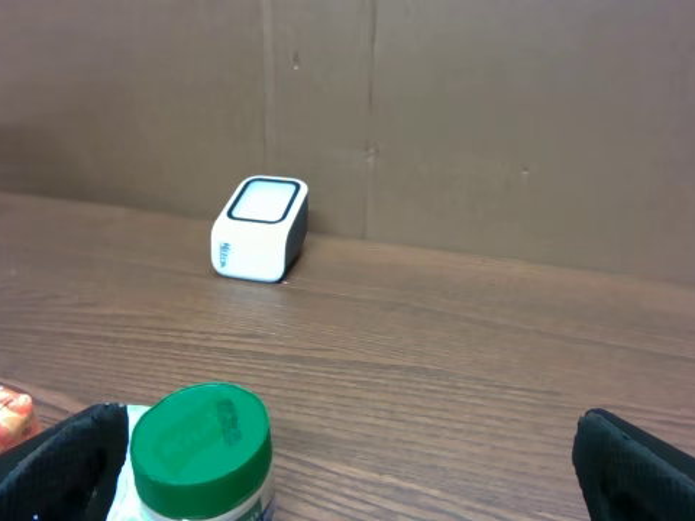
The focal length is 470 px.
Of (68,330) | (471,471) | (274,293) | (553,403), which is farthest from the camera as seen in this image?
(274,293)

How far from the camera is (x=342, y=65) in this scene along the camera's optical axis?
57.0 centimetres

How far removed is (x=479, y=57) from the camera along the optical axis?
1.708 ft

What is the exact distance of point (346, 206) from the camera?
643mm

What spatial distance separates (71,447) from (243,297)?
43.2cm

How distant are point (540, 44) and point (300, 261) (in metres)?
0.365

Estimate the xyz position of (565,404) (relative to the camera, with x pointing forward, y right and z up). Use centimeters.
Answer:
(36.5, 17.1, -11.3)

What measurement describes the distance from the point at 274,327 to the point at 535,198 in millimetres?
346

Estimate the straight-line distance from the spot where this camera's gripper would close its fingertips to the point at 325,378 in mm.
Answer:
300

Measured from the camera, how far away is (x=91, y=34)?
65.7 cm

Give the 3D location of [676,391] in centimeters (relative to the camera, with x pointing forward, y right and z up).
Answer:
(38.1, 27.2, -10.8)

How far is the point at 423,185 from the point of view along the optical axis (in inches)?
23.59

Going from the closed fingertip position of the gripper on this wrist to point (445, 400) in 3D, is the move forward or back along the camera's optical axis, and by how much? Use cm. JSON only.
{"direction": "forward", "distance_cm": 27.2}

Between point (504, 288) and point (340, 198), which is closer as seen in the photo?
point (504, 288)

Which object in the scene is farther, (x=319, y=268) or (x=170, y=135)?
(x=170, y=135)

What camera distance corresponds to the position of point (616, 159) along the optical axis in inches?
20.48

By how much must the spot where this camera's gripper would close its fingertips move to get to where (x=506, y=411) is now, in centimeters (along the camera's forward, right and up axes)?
(26.2, 12.1, -8.1)

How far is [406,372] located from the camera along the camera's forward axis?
0.397 metres

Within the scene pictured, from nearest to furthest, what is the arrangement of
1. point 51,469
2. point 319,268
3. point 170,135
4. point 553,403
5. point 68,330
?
point 51,469 → point 553,403 → point 68,330 → point 319,268 → point 170,135

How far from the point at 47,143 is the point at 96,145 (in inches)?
3.98

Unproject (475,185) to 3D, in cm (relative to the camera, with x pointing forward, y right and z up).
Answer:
(57.9, 15.9, 9.2)

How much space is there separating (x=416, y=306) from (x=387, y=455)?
0.200m

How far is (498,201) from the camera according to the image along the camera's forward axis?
579 mm

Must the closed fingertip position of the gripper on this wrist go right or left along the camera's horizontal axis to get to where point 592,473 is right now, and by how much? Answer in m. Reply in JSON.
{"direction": "right", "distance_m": 0.046}

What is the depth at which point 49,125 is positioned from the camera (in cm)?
74.5

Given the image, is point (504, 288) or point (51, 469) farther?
point (504, 288)

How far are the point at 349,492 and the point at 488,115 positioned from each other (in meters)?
0.433
